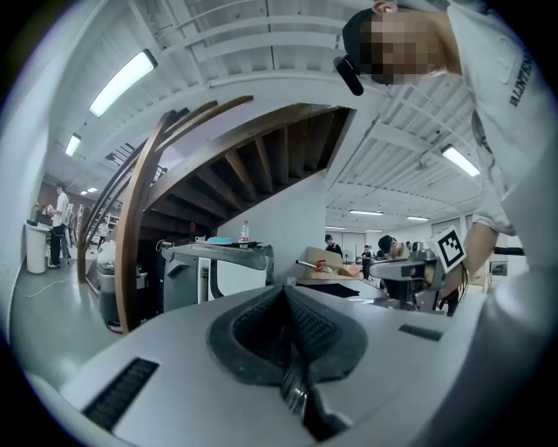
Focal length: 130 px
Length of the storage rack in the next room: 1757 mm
For this image, determine the depth of the point at 217,272. Use feet. Reply in plain English.
The point at 217,272 sits about 2.2 feet away.
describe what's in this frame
A fisheye view from a gripper shows a person in a white shirt and dark cap leaning in on the right, with a wooden staircase and several people in a bright indoor workspace behind.
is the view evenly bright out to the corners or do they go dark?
The corners go dark.
Of the surface at 282,106 and the surface at 377,174, which is a longer way from the camera? Reply in plain English.
The more distant is the surface at 377,174.
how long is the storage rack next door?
The storage rack in the next room is 1757 mm long.
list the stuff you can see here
A dark gripper, a wooden staircase, a bottle, a cardboard box, a black-and-white square marker, ceiling lights and several people.
